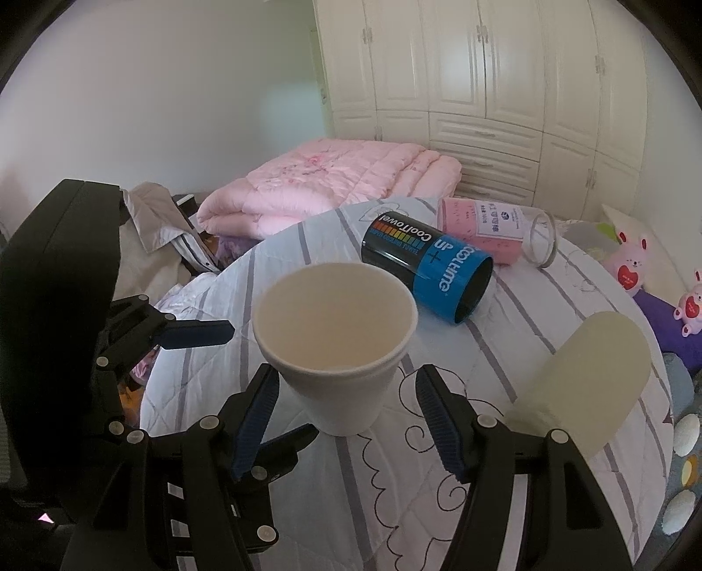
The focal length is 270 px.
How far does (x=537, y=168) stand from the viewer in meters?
1.27

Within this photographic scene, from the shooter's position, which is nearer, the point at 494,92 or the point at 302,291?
the point at 302,291

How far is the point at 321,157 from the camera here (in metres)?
1.21

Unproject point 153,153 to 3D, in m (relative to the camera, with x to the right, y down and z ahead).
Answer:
(-1.583, -1.218, 1.555)

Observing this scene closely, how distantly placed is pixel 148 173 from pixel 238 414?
2470 millimetres

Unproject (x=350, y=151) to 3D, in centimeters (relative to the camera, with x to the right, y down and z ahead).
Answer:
(2.2, -74.5, 120.8)

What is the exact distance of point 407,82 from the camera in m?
1.34

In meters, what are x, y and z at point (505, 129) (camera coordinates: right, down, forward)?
(1.008, -1.083, 1.230)

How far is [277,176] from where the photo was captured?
1.03 m

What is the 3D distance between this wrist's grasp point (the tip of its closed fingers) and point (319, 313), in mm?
34

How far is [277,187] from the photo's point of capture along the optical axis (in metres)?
0.91

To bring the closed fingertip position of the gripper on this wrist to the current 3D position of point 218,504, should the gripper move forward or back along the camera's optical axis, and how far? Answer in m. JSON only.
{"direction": "back", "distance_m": 0.084}

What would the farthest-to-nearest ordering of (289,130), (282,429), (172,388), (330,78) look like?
(289,130) > (330,78) > (172,388) > (282,429)

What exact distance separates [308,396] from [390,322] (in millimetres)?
53

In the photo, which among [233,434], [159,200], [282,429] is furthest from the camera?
[159,200]

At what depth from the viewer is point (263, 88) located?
6.562 ft

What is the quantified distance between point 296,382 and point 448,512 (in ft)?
0.40

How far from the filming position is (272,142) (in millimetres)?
2392

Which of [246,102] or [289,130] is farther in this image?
[289,130]

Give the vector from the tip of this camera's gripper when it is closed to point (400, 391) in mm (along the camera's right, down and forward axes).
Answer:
(37, 26, 50)

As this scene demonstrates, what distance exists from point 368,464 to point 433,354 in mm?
96

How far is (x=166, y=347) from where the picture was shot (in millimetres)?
137

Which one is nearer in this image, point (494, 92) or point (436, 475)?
point (436, 475)

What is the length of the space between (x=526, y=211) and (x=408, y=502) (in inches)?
10.96

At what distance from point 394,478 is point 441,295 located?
13.1 cm

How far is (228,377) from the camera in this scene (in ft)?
0.66

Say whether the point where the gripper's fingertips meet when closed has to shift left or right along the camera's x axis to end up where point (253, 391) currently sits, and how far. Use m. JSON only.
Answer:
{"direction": "left", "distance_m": 0.036}
